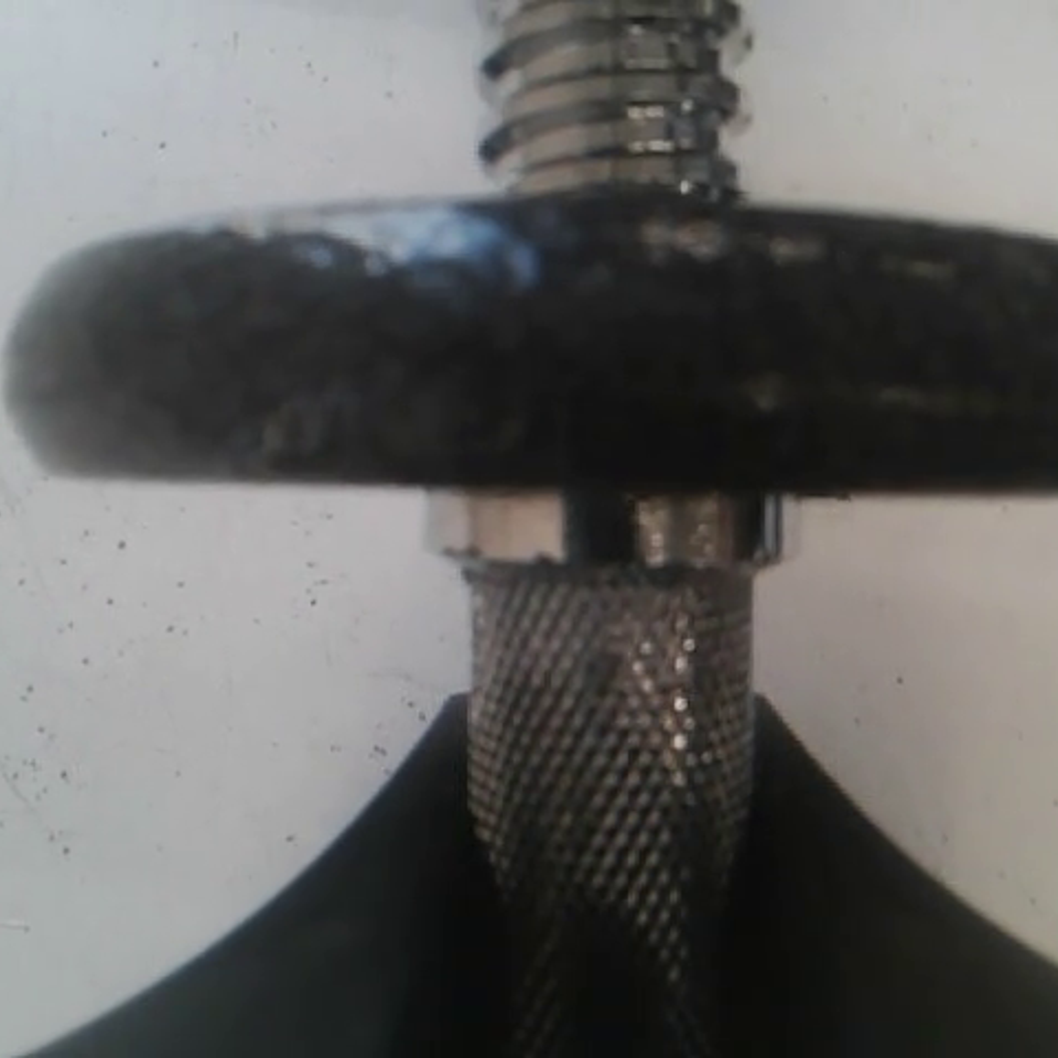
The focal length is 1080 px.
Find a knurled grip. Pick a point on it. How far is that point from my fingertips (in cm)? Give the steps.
Where the fingertips would meet: pixel (604, 769), depth ≈ 12.0 cm
Knurled grip: pixel (609, 699), depth ≈ 8.0 cm
Forward = object depth − fingertip depth = 8.0 − 12.0 = -4.0 cm
Right of the fingertips ≈ 0.0 cm
Down from the fingertips ≈ -1.6 cm
Straight-line distance = √(forward² + right² + down²) = √((-4.0)² + 0.0² + (-1.6)²) = 4.3 cm
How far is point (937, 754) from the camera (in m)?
0.17
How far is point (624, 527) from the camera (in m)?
0.08
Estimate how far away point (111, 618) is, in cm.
14.1
